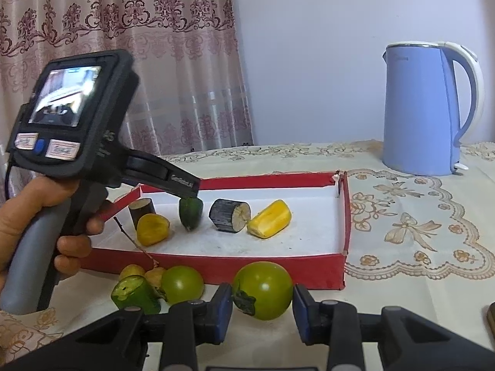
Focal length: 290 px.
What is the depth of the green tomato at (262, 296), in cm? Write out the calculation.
Actual span ~ 2.9 cm
Opposite edges: (262, 261), (262, 320)
Span in pixels = 320 - 261 = 59 px
Distance = focal length * actual span / span in pixels = 290 * 2.9 / 59 = 14.3 cm
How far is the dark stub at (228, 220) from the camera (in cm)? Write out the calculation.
Actual span ~ 3.7 cm
Opposite edges: (227, 232), (232, 200)
Span in pixels = sqrt((232 - 227)**2 + (232 - 200)**2) = 32 px
Distance = focal length * actual span / span in pixels = 290 * 3.7 / 32 = 33.5 cm
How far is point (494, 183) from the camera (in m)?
0.368
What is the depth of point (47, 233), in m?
0.157
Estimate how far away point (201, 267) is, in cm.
23.9
